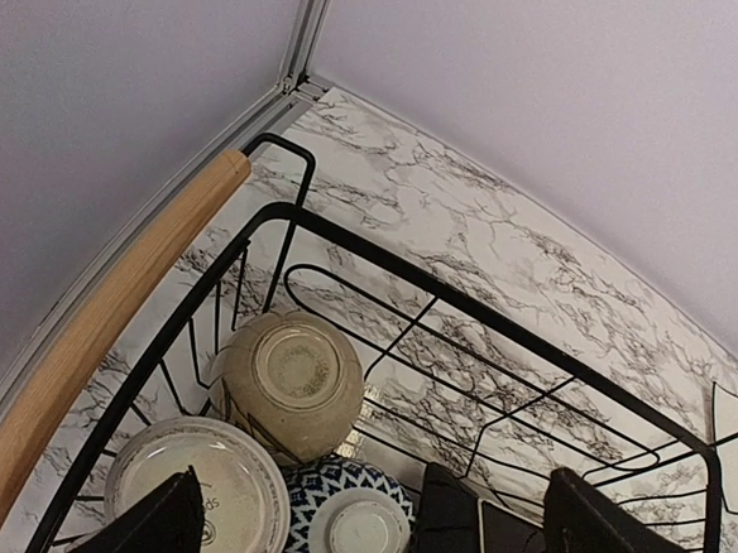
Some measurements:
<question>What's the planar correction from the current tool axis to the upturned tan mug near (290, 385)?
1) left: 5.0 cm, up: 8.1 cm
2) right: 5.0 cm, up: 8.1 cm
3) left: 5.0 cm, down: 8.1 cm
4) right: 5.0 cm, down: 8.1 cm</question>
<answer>3)</answer>
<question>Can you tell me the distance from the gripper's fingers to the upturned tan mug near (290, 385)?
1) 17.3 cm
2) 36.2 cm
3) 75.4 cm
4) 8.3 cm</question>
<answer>1)</answer>
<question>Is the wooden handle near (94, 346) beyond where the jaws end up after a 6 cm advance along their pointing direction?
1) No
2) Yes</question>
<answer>1)</answer>
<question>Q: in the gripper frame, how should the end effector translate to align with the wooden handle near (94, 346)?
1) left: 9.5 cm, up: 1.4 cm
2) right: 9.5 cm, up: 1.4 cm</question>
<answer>1)</answer>
